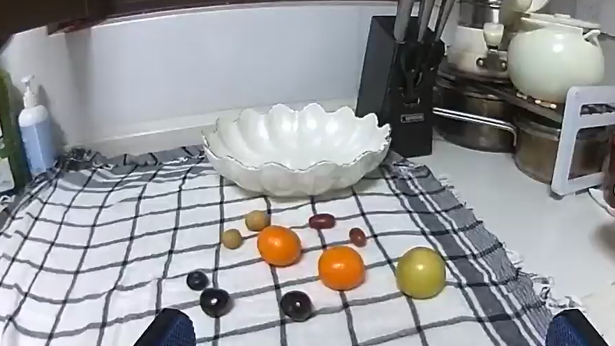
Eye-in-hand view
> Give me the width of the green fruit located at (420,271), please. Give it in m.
Roughly 0.046 meters.
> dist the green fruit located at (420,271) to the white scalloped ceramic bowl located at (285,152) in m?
roughly 0.404 meters
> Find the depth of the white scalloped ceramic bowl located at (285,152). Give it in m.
Around 0.722 meters.
